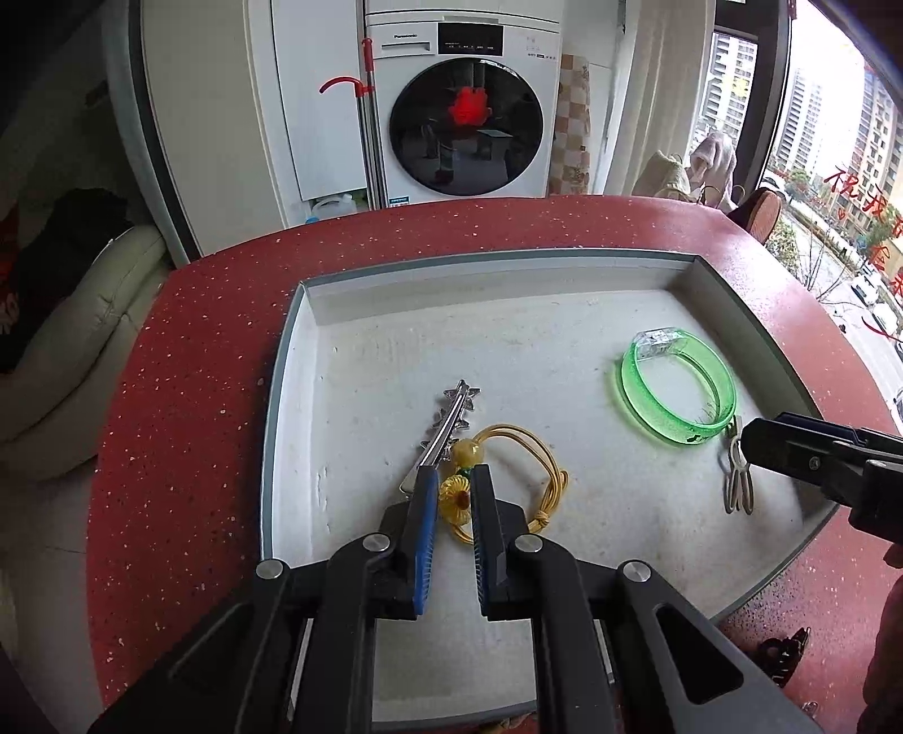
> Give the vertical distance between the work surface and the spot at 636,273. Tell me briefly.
Relative to the work surface, the height of the spot at 636,273 is 0.018 m.
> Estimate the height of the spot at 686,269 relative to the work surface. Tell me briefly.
Measured up from the work surface, the spot at 686,269 is at 0.022 m.
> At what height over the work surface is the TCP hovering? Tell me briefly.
The fingertips are 0.021 m off the work surface.
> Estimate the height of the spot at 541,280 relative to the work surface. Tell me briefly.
Relative to the work surface, the height of the spot at 541,280 is 0.016 m.
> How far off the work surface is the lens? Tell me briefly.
The lens's height over the work surface is 0.147 m.
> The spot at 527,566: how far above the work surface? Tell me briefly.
Measured up from the work surface, the spot at 527,566 is at 0.067 m.
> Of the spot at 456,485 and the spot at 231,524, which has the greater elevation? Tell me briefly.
Of the spot at 456,485 and the spot at 231,524, the spot at 456,485 is higher.
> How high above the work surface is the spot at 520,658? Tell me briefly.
The spot at 520,658 is 0.000 m above the work surface.
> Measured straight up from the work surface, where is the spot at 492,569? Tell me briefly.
Relative to the work surface, the height of the spot at 492,569 is 0.067 m.
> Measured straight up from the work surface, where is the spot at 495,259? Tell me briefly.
The spot at 495,259 is 0.033 m above the work surface.
